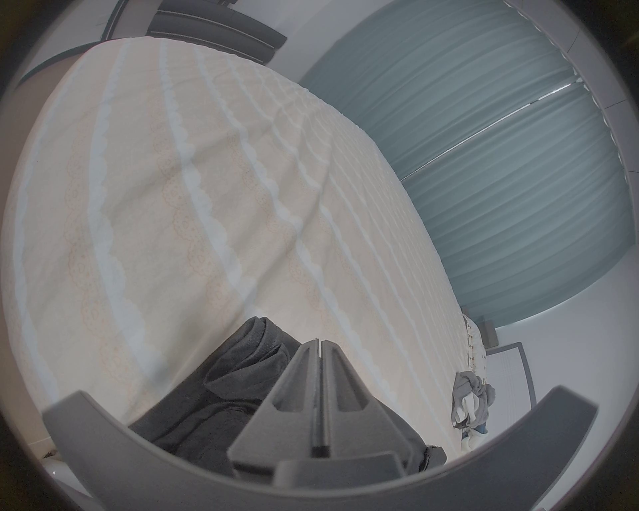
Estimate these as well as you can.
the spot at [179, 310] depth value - 8.4 centimeters
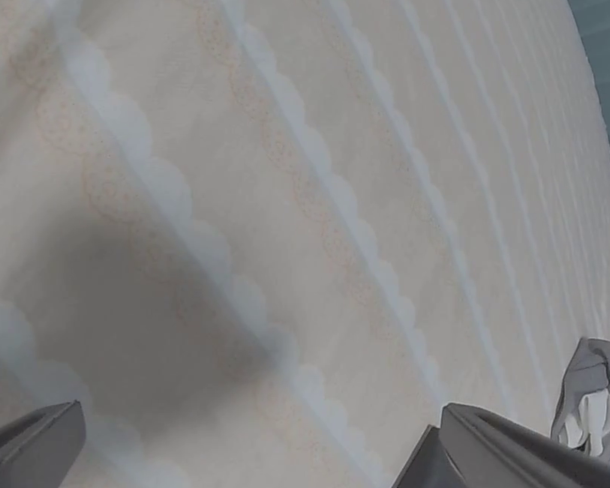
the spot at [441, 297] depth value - 27.0 centimeters
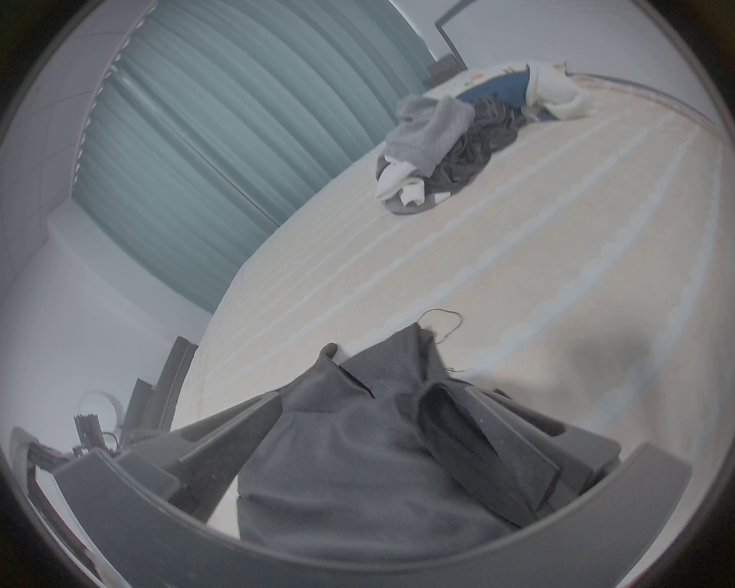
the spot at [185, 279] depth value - 175.3 centimeters
